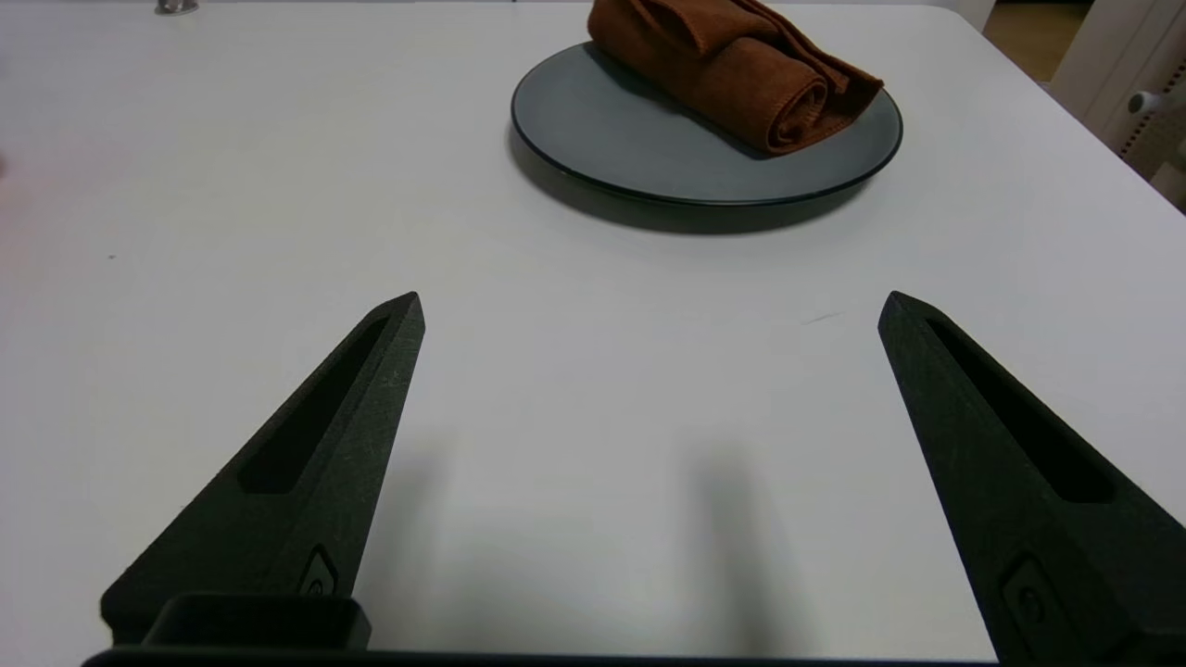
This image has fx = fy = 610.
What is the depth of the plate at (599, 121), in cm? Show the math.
Real size ≈ 21.6 cm
Edge pixels: (511, 103), (885, 164)
Apparent size = sqrt((885 - 511)^2 + (164 - 103)^2) = 379 px
Distance = focal length * real size / apparent size = 610 * 21.6 / 379 = 34.8 cm
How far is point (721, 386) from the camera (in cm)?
23.9
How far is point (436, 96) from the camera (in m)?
0.437
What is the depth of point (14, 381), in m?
0.238
